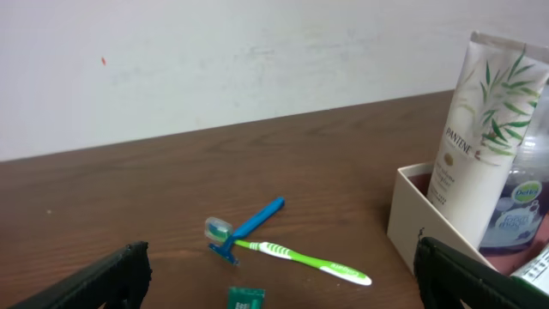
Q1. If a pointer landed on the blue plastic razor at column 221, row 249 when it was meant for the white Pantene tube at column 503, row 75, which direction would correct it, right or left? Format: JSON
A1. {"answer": "right"}

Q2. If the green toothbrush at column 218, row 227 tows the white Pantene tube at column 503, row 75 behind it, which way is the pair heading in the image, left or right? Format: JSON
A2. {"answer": "left"}

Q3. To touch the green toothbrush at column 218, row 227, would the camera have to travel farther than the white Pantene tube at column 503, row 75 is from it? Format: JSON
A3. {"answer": "yes"}

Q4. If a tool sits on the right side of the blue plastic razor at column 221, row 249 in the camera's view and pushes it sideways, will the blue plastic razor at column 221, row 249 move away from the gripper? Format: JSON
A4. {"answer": "yes"}

